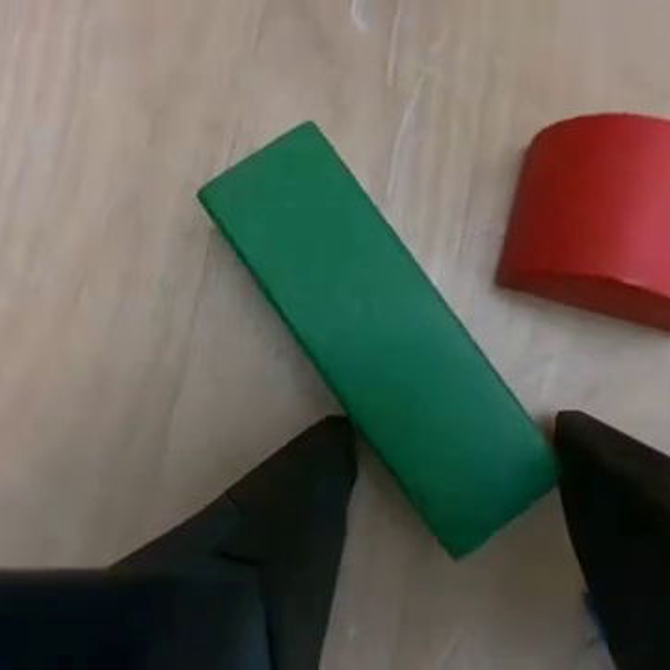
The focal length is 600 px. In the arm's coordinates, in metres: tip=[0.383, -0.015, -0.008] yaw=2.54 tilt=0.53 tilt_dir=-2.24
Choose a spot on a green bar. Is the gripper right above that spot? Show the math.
Green bar: pixel (449, 428)
Where the gripper would land: (445, 439)
Gap right in the image ≈ -0.002 m
Gap up in the image ≈ 0.001 m
Image right, in the arm's axes = (cos(yaw), sin(yaw)) = (cos(2.54), sin(2.54)) = (-0.824, 0.566)
Image up, in the arm's axes = (-sin(yaw), cos(yaw)) = (-0.566, -0.824)
Move = gap right × image right + gap up × image up = -0.002 × (-0.824, 0.566) + 0.001 × (-0.566, -0.824) = (0.001, -0.002) m
Goal = tip + move = (0.383, -0.015) + (0.001, -0.002) = (0.384, -0.017) m
Distance to move = √(0.001² + (-0.002)²) = 0.002 m
Lined up (within 0.02 m)? 0.002 < 0.02, so yes
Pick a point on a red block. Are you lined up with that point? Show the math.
Red block: pixel (628, 175)
Where the gripper would land: (445, 439)
Gap right in the image ≈ 0.026 m
Gap up in the image ≈ 0.041 m
Image right, in the arm's axes = (cos(yaw), sin(yaw)) = (cos(2.54), sin(2.54)) = (-0.824, 0.566)
Image up, in the arm's axes = (-sin(yaw), cos(yaw)) = (-0.566, -0.824)
Move = gap right × image right + gap up × image up = 0.026 × (-0.824, 0.566) + 0.041 × (-0.566, -0.824) = (-0.045, -0.019) m
Goal = tip + move = (0.383, -0.015) + (-0.045, -0.019) = (0.338, -0.034) m
Distance to move = √((-0.045)² + (-0.019)²) = 0.049 m
Lined up (within 0.02 m)? 0.049 ≥ 0.02, so no
